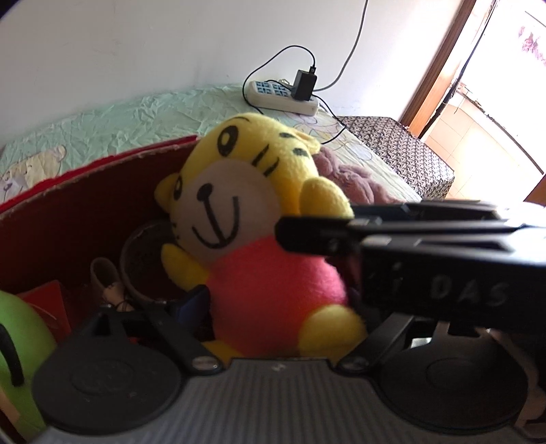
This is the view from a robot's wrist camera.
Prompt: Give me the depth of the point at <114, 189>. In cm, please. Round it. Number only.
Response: 16

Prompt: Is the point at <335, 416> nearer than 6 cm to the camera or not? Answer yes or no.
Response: yes

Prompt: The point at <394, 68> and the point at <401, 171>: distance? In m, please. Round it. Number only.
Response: 0.52

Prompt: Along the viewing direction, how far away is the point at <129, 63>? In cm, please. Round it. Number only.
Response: 37

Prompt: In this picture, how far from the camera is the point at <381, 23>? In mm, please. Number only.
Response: 635

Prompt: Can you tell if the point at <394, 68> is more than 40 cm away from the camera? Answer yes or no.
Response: yes

